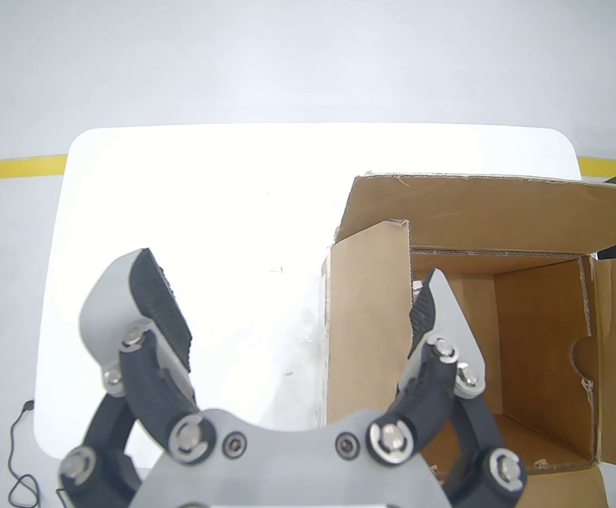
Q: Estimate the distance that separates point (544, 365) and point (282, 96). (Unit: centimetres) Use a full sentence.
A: In the real scene, point (544, 365) and point (282, 96) are separated by 130 cm, point to point.
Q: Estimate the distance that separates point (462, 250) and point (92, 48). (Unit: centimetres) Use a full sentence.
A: In the real scene, point (462, 250) and point (92, 48) are separated by 191 cm, point to point.
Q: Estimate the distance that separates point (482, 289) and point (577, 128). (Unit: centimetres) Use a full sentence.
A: In the real scene, point (482, 289) and point (577, 128) are separated by 147 cm, point to point.
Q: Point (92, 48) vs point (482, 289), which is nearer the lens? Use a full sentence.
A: Looking at point (92, 48) and point (482, 289), what sits nearer the lens is point (482, 289).
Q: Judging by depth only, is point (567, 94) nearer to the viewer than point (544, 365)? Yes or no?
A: No.
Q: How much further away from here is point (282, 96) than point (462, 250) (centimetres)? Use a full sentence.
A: The offset in depth of point (282, 96) relative to point (462, 250) is 93 cm.
